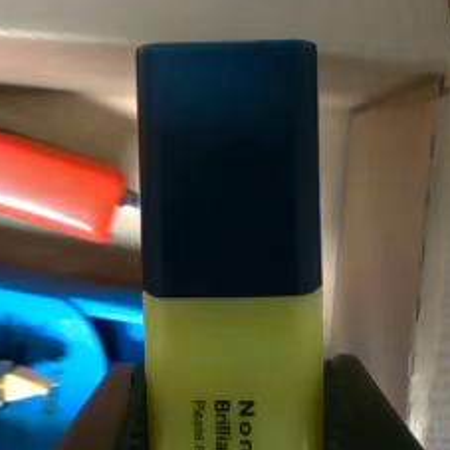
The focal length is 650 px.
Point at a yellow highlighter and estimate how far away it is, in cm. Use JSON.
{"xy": [228, 121], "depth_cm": 7.7}
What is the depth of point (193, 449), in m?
0.077
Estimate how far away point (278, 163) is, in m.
0.077
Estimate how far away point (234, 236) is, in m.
0.077
